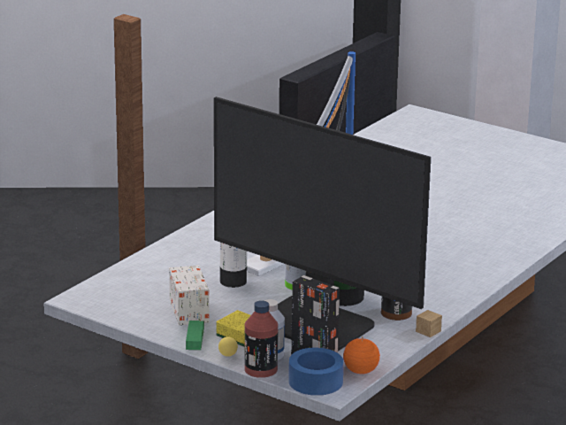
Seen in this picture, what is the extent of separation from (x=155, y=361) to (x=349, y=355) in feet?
5.57

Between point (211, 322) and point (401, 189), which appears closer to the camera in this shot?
point (401, 189)

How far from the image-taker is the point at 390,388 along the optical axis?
16.764 ft

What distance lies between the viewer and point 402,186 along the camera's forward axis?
3.57 metres

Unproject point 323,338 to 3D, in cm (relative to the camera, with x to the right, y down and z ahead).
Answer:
(8.1, 25.4, 364.6)

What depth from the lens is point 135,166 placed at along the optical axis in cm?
500.0

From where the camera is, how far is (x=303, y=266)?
3.80 metres

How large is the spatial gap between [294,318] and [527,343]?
1.84 metres

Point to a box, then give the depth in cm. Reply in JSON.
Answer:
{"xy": [314, 314], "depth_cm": 364.0}

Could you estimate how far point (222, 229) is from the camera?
390.4 centimetres

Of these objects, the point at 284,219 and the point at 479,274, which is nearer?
the point at 284,219

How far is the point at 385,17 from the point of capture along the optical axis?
19.980ft

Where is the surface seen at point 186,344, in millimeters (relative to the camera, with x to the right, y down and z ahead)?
(-199, 272, 3725)

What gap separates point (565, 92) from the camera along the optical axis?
6.31 m

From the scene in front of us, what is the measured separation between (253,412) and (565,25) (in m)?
2.01

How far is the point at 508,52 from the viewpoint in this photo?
562.2 cm

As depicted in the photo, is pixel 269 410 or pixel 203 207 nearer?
pixel 269 410

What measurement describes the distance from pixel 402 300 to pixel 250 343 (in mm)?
323
